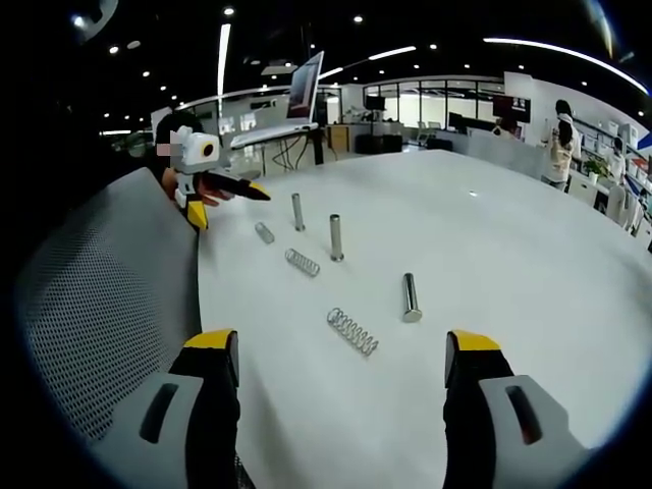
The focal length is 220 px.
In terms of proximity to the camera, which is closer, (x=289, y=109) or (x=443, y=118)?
(x=289, y=109)

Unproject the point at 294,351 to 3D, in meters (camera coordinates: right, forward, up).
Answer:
(-0.034, 0.165, -0.094)

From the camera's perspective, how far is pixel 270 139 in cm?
55.2

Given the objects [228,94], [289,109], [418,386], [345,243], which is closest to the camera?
[418,386]

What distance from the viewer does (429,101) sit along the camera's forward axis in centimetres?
430.0

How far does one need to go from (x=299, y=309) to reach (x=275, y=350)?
0.05m

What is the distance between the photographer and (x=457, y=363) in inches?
2.70

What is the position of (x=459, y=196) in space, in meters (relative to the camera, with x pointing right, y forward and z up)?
(0.299, 0.447, 0.108)

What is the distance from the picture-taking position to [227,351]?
78 millimetres

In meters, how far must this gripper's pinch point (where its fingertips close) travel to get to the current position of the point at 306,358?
0.06

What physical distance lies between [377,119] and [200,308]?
5584 millimetres

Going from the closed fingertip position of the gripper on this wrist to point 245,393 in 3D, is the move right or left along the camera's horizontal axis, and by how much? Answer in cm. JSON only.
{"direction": "left", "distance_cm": 7.5}

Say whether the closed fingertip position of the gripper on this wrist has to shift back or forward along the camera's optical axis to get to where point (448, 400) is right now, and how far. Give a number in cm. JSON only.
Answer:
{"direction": "back", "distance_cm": 6.3}

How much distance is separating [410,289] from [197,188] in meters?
0.37

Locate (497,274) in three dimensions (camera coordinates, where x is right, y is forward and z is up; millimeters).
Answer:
(208, 217, -43)

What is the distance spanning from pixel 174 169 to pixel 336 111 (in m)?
6.11

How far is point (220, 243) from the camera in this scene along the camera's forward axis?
32.6 cm

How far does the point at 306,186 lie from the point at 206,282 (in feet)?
1.21

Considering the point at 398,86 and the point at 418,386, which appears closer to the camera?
the point at 418,386

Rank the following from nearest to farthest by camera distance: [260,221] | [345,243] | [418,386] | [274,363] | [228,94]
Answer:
[418,386] → [274,363] → [345,243] → [260,221] → [228,94]

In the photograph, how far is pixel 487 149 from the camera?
34.89 inches

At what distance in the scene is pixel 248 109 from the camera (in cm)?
447.8

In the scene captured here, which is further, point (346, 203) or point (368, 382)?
point (346, 203)

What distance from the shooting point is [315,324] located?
0.19 meters

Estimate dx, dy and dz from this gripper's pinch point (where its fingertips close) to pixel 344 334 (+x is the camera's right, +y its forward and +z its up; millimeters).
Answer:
(5, 53, -21)

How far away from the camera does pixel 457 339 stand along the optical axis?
8.5 centimetres

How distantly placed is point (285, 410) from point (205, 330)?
120 mm
